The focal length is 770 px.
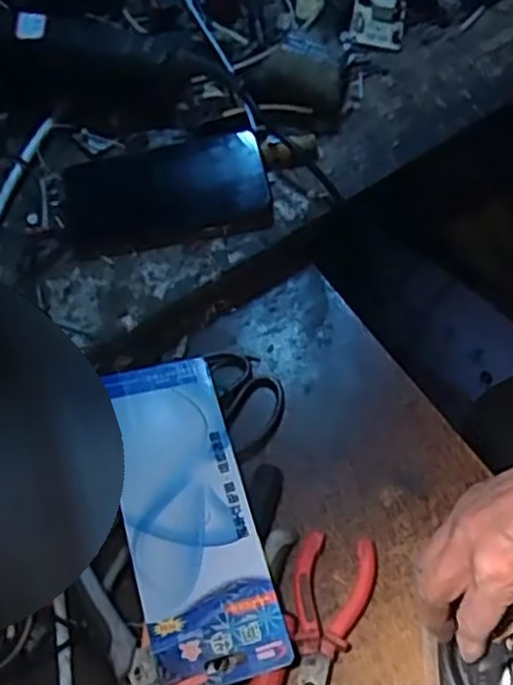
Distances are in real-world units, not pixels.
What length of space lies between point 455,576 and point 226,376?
26.0 cm

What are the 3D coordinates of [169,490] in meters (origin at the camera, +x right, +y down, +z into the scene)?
(-0.061, 0.109, 0.550)

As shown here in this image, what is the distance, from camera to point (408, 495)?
554 mm

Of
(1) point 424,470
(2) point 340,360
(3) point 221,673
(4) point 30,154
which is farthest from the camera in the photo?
(4) point 30,154

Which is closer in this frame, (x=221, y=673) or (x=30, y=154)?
(x=221, y=673)

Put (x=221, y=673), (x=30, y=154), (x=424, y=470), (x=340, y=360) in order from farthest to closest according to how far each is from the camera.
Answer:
1. (x=30, y=154)
2. (x=340, y=360)
3. (x=424, y=470)
4. (x=221, y=673)

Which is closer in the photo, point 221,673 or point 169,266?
point 221,673

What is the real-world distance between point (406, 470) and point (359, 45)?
41.9cm

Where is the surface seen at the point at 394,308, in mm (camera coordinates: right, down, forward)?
(242, -53, 1325)

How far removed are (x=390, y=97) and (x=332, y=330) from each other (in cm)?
24.1

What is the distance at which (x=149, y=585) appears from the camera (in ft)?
1.657

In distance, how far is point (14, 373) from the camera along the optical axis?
0.609 m

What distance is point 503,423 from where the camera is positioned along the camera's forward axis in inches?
41.37

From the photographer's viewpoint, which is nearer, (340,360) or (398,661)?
(398,661)

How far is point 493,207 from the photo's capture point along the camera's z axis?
1345 millimetres

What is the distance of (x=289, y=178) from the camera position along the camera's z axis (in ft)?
2.273

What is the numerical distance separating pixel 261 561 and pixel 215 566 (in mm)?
32

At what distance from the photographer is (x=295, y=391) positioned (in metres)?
0.610

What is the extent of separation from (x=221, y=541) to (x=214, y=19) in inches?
20.16

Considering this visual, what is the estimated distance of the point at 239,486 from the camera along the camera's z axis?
0.555 metres

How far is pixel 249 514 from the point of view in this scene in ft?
1.771

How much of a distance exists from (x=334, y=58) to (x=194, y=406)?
0.347m

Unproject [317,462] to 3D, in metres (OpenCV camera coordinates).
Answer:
(0.048, 0.094, 0.578)
